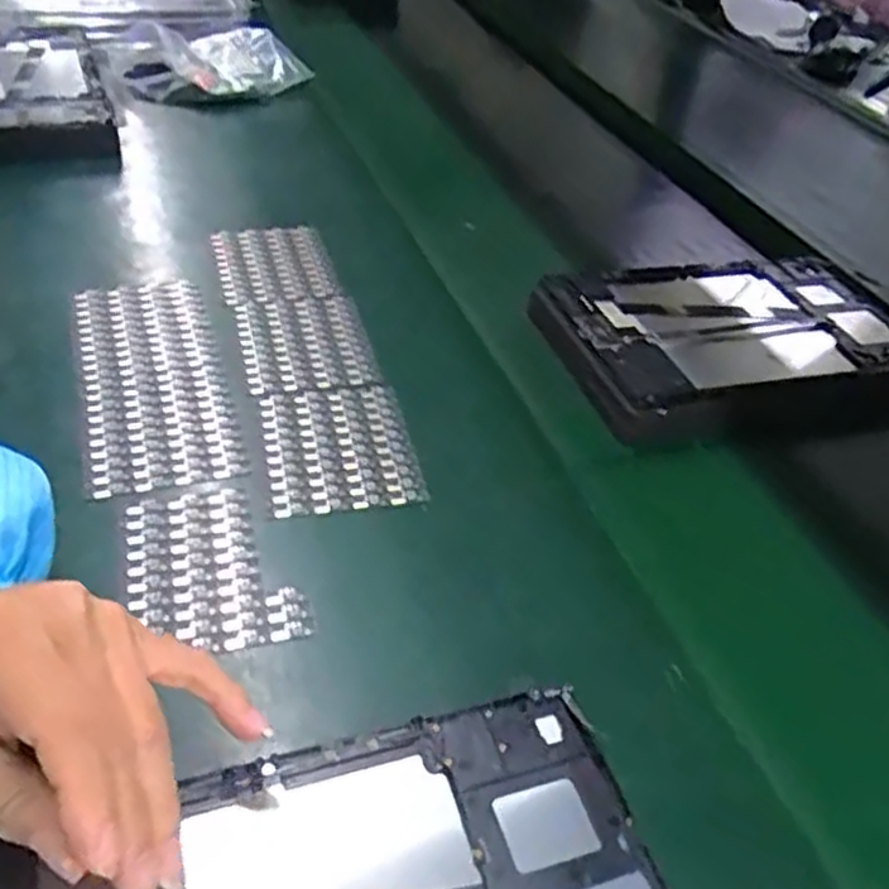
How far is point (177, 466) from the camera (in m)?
0.480
